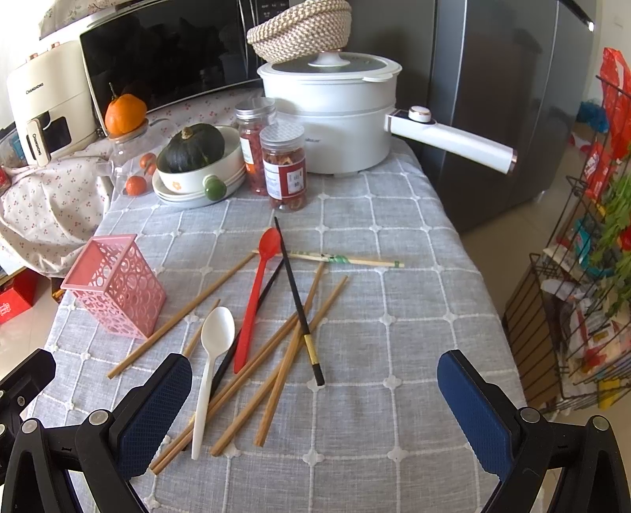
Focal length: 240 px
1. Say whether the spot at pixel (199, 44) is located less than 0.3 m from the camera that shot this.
nope
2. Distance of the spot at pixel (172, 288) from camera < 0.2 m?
nope
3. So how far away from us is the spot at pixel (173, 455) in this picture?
It's about 0.194 m away.
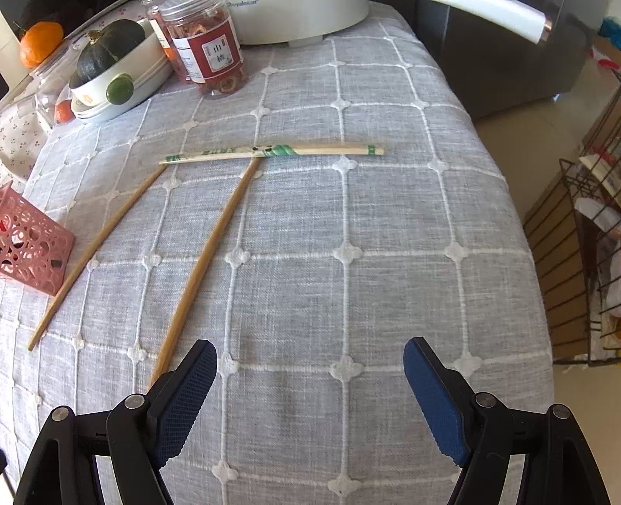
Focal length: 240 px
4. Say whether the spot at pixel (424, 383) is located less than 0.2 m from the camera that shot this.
yep
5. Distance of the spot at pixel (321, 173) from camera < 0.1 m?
nope
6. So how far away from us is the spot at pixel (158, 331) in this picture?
It's about 0.172 m away.
